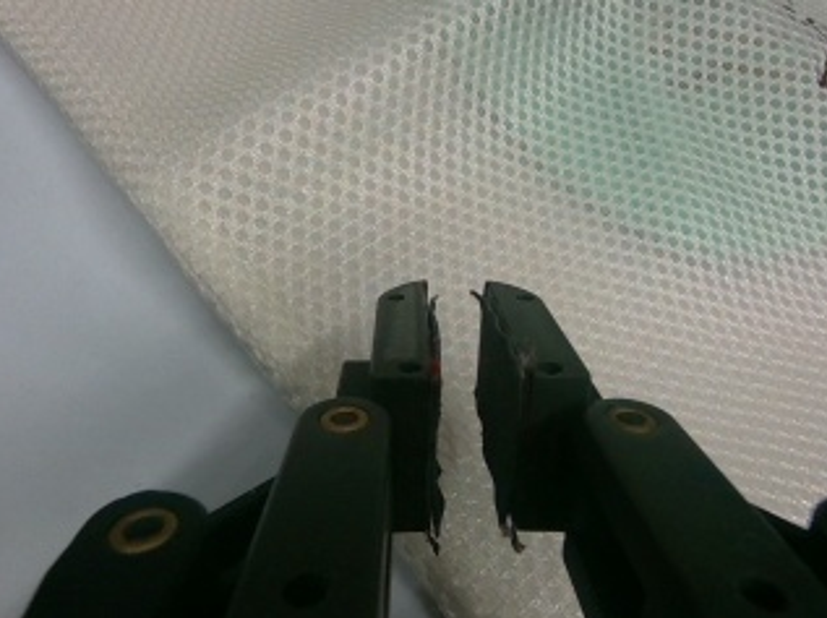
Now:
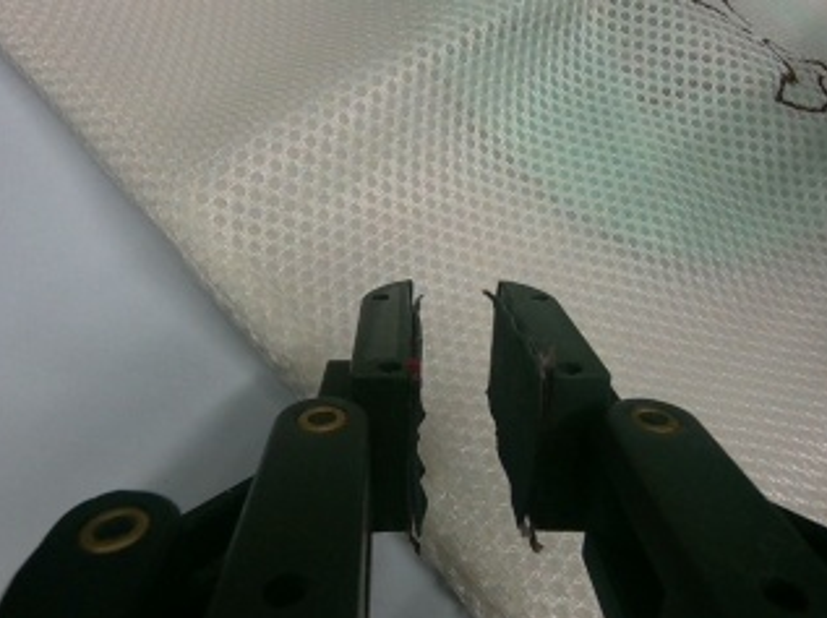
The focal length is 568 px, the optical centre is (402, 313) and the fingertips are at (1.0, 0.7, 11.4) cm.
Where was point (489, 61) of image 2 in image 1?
[502, 39]
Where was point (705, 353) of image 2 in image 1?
[734, 360]
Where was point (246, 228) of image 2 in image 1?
[233, 215]
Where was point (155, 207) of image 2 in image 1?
[136, 191]
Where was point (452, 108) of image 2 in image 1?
[461, 89]
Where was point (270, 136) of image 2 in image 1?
[260, 117]
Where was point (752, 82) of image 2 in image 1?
[794, 64]
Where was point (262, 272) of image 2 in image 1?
[248, 263]
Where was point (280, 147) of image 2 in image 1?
[271, 128]
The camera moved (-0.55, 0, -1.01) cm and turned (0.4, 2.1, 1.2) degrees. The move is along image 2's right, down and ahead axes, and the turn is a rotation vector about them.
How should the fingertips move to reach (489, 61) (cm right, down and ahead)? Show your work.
Match in image 1: (502, 39)
Lens distortion: small
Without the rotation = (502, 39) rotated by (-0.4, -2.1, -1.2) degrees = (475, 44)
Parallax in y = 44 - 61 = -17 px
Pixels from centre = 44 - 313 = -269 px
Depth = (focal length * move down - pixels from centre * move ahead) / parallax = (568 * 0 - (-269) * (-1.01)) / (-17) = (0 - 271.69) / (-17) = -271.69 / (-17) = 16.0 cm
Right of the camera = (x - centre x) * depth / focal length = (489 - 402) * 16.0 / 568 = 2.5 cm
Down from the camera = (y - centre y) * depth / focal length = (61 - 313) * 16.0 / 568 = -7.1 cm
Offset = (right, down, depth) - fingertips = (2.5, -7.1, 16.0) - (1.0, 0.7, 11.4) = (1.5, -7.8, 4.6) cm
Between the fingers? no
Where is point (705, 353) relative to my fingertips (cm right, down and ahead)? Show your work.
Match in image 1: (734, 360)
Lens distortion: small
Without the rotation = (734, 360) rotated by (-0.4, -2.1, -1.2) degrees = (708, 356)
Parallax in x = 708 - 705 = 3 px, too small to triangulate
Estimated depth ~ 15.1 cm
Right of the camera = (x - centre x) * depth / focal length = (705 - 402) * 15.1 / 568 = 8.1 cm
Down from the camera = (y - centre y) * depth / focal length = (353 - 313) * 15.1 / 568 = 1.1 cm
Offset = (right, down, depth) - fingertips = (8.1, 1.1, 15.1) - (1.0, 0.7, 11.4) = (7.1, 0.4, 3.7) cm
Between the fingers? no
